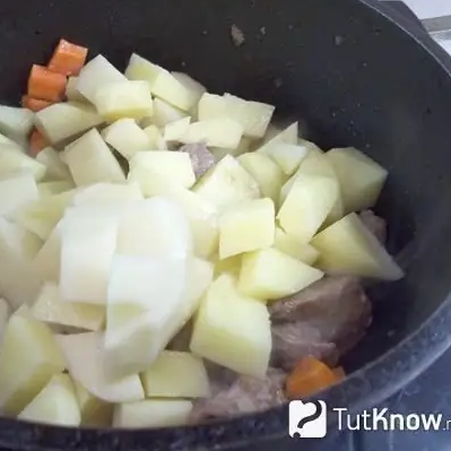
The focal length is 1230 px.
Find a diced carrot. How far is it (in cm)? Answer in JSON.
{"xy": [309, 378], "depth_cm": 42.7}
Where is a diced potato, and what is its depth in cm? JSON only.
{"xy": [25, 362], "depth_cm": 41.6}
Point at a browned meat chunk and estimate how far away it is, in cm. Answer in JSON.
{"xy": [320, 320], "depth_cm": 44.8}
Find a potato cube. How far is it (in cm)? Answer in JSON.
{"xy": [233, 329], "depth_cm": 41.9}
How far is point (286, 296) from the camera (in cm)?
44.7
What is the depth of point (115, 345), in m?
0.41
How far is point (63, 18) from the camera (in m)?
0.52
